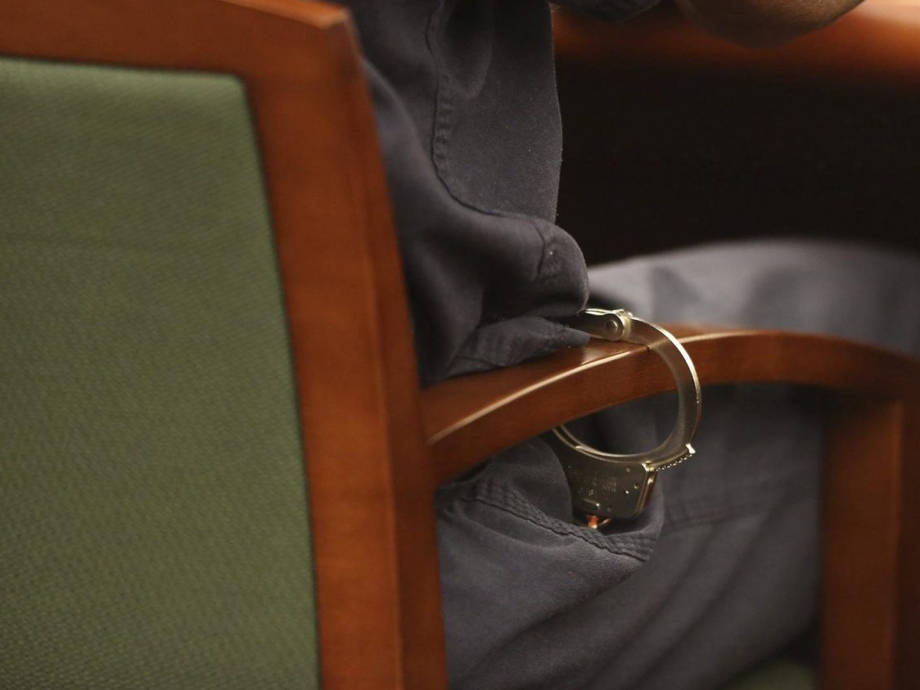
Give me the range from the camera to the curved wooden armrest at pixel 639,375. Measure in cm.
95.0
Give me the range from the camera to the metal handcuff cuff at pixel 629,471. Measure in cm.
97.5
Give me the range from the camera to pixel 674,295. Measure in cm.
124.4
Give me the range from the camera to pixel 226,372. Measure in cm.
81.2
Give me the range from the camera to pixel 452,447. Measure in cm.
85.2
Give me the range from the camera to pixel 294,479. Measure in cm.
82.5
